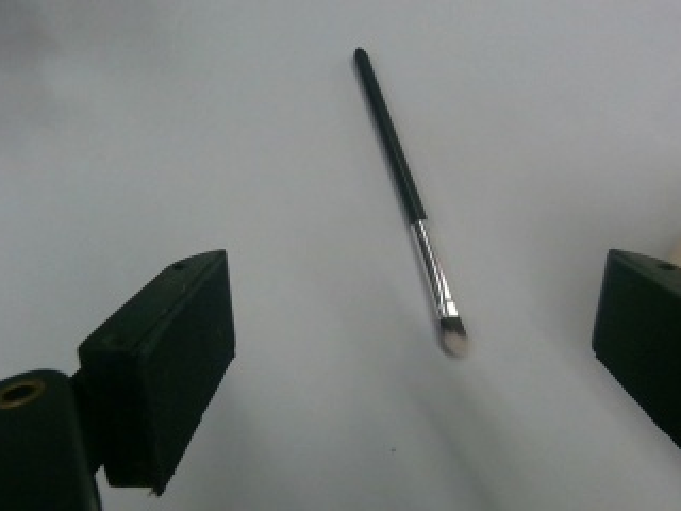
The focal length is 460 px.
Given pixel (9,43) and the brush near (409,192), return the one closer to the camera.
the brush near (409,192)
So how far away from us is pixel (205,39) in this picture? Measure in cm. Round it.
~24 cm
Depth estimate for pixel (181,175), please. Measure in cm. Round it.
~21 cm
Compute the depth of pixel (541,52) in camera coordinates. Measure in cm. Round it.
~22 cm
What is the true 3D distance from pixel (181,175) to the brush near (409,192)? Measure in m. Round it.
~0.10 m
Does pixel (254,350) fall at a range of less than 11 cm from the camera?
no
